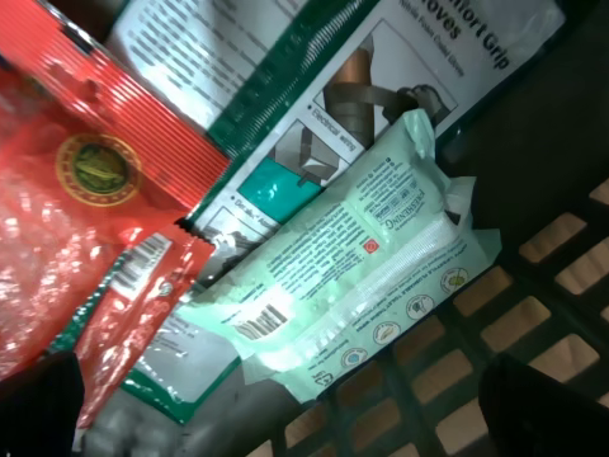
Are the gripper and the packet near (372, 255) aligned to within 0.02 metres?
No
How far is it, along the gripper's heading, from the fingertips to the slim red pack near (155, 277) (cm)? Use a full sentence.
The axial distance from the jaws to the slim red pack near (155, 277) is 8.2 centimetres.
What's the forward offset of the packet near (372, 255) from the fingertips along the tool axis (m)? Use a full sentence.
The gripper's remaining advance to be level with the packet near (372, 255) is 0.078 metres.
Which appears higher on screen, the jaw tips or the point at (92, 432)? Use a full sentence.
In the camera image, the jaw tips appear higher than the point at (92, 432).
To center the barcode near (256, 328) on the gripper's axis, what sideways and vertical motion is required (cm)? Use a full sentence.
To line the gripper up with the barcode near (256, 328) in its own frame, it should move 0.9 centimetres left and 4.7 centimetres down.
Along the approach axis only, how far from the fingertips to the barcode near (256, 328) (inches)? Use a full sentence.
The along-axis distance from the fingertips to the barcode near (256, 328) works out to 2.9 inches.
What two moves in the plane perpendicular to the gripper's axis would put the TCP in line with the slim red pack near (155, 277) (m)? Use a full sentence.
To center the slim red pack near (155, 277) on the tool axis, the gripper moves 0.053 metres left and 0.026 metres down.
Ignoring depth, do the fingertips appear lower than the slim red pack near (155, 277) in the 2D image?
Yes.
